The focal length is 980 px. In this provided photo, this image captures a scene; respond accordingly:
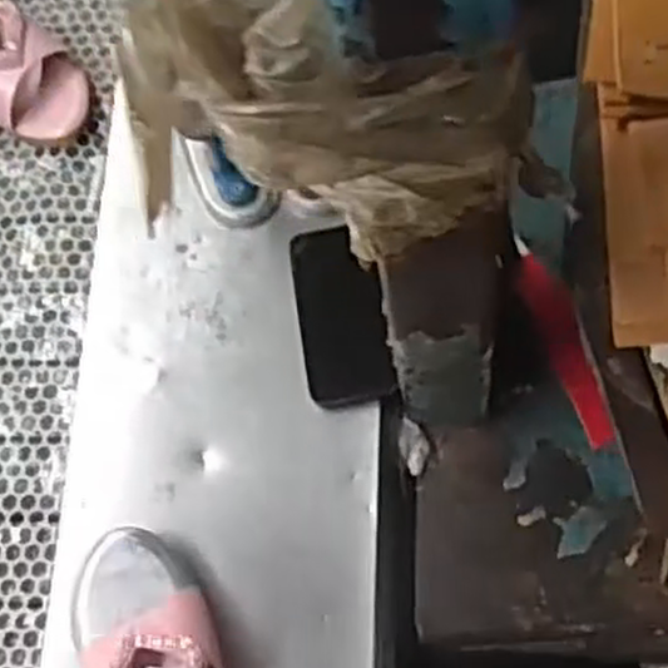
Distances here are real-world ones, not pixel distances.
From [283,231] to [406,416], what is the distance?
7.51 inches

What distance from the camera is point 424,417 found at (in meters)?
0.78

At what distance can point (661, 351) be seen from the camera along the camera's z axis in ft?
2.00

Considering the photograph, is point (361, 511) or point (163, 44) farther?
point (361, 511)

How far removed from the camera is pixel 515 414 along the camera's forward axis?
0.77 metres

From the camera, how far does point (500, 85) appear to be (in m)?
0.40

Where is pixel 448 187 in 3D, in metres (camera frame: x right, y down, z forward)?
(0.053, -0.067, 0.457)

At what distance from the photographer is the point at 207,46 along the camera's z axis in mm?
462

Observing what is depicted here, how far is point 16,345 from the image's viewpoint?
0.84m

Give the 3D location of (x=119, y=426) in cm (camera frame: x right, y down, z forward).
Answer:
(-16.6, 7.4, 78.1)

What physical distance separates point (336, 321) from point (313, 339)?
0.02m

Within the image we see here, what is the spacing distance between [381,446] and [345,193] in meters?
0.32

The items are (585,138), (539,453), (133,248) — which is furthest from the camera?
(133,248)

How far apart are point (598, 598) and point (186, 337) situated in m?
0.39

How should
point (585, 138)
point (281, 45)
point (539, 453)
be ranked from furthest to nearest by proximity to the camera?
point (539, 453), point (585, 138), point (281, 45)

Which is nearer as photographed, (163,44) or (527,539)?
(163,44)

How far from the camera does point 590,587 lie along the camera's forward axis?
0.72 metres

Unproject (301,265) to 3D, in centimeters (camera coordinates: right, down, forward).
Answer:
(-2.5, -5.4, 80.8)

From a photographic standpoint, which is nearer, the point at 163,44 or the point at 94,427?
the point at 163,44

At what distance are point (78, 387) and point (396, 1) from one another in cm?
52.0

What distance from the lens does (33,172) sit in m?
0.91

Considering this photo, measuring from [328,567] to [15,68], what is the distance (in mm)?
515

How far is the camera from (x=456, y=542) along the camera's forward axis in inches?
28.98
